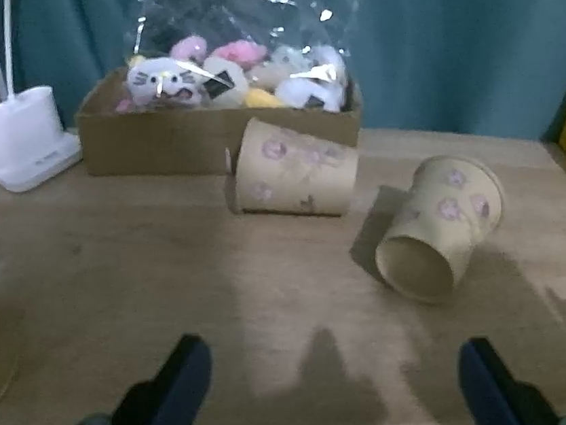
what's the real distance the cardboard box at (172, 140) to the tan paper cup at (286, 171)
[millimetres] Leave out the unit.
120
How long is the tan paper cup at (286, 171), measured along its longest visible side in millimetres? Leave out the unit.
83
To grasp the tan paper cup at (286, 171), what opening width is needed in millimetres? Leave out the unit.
58
